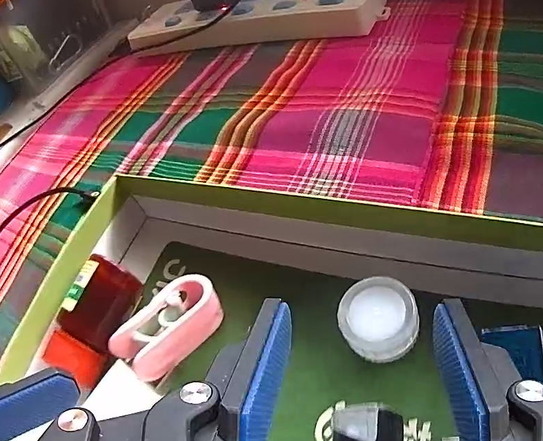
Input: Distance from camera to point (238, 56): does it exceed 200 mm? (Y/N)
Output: Y
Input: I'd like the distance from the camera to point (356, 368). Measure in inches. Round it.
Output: roughly 6 in
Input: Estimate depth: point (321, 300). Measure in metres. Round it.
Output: roughly 0.17 m
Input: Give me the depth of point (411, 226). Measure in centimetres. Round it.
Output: roughly 14 cm
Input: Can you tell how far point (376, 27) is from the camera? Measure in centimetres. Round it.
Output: roughly 30 cm
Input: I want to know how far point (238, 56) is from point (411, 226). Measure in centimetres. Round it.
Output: roughly 25 cm
